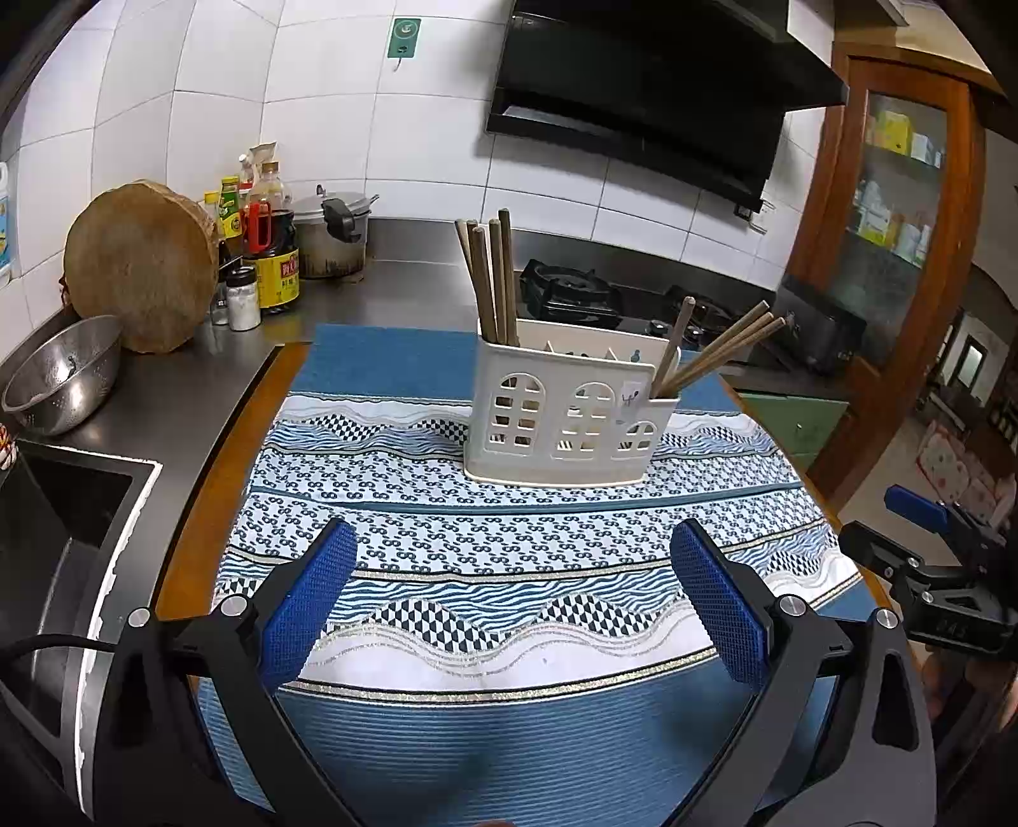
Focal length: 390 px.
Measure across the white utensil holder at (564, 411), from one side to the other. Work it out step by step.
Real size ≈ 15.4 cm
Edges: (564, 486), (583, 327)
Size in pixels = sqrt((583 - 564)^2 + (486 - 327)^2) = 160 px
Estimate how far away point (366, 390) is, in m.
0.461
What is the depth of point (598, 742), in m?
0.190
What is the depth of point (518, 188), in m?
0.947
